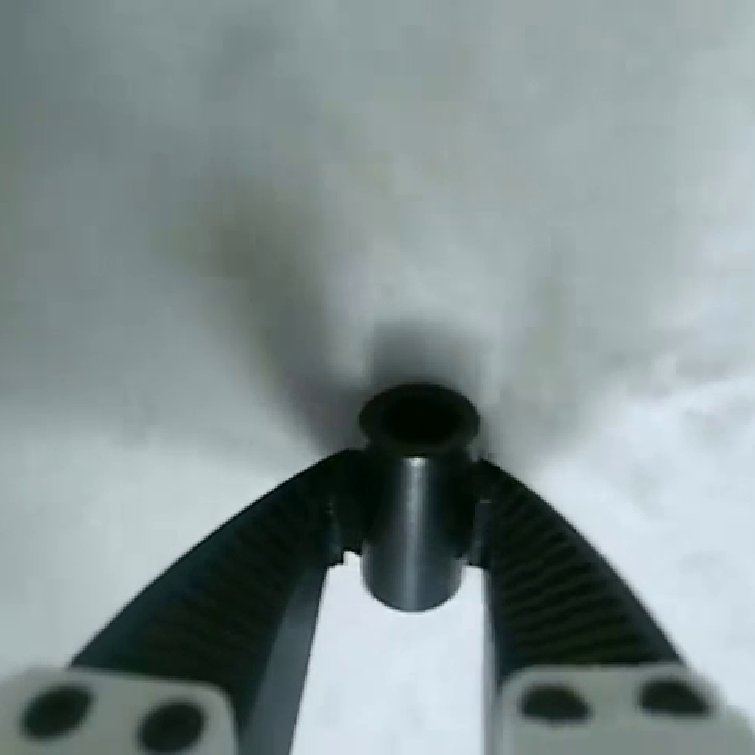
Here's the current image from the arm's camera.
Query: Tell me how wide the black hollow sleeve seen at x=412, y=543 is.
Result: 0.018 m wide.
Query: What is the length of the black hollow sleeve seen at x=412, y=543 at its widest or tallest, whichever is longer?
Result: It measures roughly 0.041 m.
